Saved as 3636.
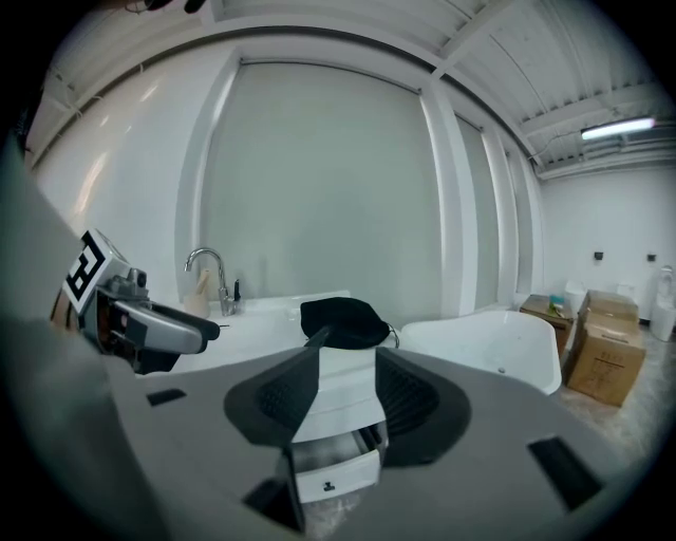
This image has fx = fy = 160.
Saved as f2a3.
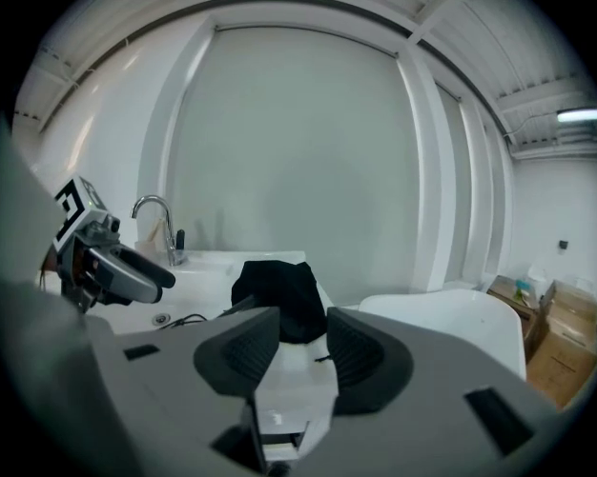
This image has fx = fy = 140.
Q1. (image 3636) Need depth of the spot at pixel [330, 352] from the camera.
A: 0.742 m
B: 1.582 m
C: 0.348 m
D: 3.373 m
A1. C

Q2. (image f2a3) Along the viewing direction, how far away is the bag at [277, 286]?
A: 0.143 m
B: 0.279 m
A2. B

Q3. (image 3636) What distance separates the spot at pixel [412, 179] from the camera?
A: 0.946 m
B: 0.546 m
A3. A

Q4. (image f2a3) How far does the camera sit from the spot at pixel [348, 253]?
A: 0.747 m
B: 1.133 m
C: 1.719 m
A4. A

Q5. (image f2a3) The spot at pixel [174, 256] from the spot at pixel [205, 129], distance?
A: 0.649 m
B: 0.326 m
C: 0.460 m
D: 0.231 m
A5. A

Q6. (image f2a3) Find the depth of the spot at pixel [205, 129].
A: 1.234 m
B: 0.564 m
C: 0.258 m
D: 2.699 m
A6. B

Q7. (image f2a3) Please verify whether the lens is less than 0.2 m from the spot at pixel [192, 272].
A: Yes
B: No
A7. B

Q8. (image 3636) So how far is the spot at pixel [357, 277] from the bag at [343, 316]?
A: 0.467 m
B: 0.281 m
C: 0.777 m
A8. A

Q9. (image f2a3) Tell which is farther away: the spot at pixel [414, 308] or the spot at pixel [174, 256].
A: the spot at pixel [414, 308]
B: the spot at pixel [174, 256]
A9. A

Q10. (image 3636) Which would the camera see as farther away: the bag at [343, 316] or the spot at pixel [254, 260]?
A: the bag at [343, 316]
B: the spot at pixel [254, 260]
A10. B

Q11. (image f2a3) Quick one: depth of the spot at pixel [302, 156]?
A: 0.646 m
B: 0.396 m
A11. A

